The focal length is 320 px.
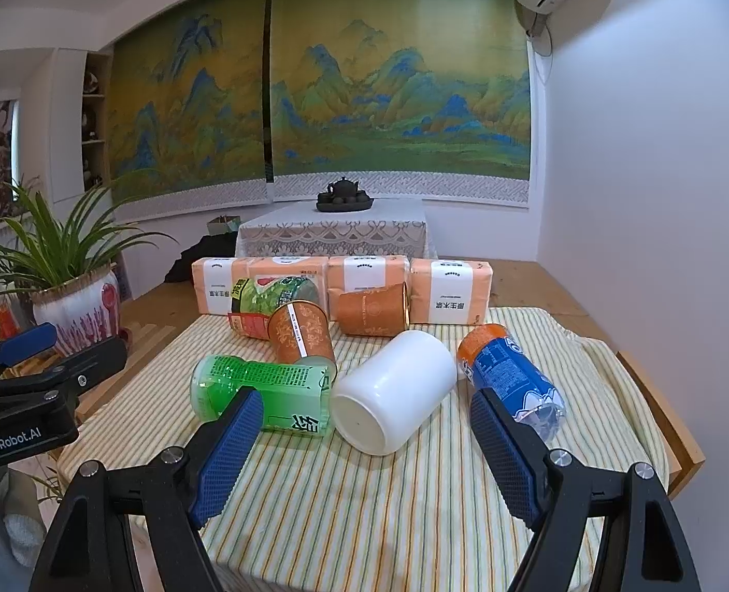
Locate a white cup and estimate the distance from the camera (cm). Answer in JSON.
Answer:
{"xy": [397, 391], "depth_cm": 22.0}

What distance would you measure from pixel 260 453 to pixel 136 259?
258.0 centimetres

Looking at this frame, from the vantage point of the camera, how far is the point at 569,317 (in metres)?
1.058

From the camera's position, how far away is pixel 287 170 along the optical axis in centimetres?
170.8

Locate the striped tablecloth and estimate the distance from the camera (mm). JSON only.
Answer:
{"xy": [365, 506], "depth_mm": 193}

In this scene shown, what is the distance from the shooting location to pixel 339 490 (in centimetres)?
20.6

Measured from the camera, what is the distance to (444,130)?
1501mm

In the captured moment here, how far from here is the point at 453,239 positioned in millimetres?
1725

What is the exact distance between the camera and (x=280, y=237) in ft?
3.745

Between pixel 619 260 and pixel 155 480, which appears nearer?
pixel 155 480

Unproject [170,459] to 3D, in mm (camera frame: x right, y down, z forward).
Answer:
(-53, 44, 67)

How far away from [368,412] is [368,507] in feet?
0.239

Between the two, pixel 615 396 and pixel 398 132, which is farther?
pixel 398 132

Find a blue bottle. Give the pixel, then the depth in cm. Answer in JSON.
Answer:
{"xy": [513, 378], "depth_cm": 22.8}

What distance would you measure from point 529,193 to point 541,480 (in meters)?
1.834

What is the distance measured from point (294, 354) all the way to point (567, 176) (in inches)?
60.16

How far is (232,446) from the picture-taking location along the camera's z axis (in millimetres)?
84

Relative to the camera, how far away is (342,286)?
1.419 ft

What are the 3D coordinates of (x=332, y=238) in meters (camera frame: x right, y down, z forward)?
(-0.111, -0.203, 1.113)

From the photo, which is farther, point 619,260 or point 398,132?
point 398,132

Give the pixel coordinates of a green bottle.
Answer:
(266, 391)
